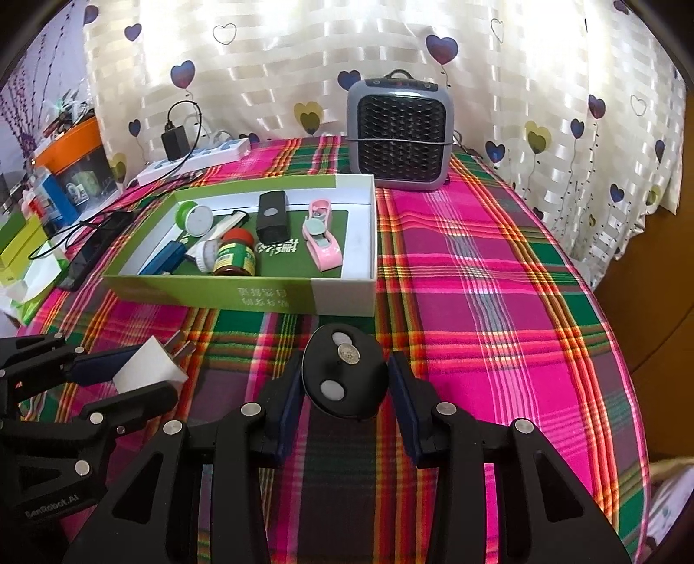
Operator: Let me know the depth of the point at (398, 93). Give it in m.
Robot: Around 0.211 m
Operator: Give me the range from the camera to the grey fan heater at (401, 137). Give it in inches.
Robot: Around 9.7 in
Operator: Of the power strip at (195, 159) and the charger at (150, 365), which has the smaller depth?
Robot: The charger
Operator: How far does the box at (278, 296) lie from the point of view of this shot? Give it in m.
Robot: Around 0.165 m
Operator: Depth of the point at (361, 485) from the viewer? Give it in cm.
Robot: Around 10.7 cm
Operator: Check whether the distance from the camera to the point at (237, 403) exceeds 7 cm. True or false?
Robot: True
